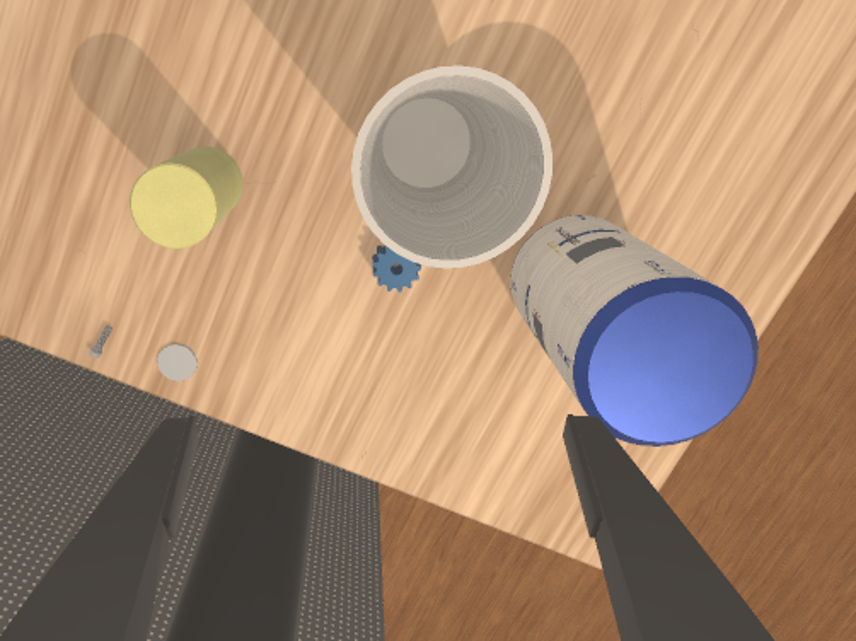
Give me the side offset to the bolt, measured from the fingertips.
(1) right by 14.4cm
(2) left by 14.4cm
2
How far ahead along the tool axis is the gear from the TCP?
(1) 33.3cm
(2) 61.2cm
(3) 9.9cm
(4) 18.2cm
4
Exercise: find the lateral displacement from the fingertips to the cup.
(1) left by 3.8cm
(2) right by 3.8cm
2
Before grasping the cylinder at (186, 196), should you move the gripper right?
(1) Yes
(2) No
2
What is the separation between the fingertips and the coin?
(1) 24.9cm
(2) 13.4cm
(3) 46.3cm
1
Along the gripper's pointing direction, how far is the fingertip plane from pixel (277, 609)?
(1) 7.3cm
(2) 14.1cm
2
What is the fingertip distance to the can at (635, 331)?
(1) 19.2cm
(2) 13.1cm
2
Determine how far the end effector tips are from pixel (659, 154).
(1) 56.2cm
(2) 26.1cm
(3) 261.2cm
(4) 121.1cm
2
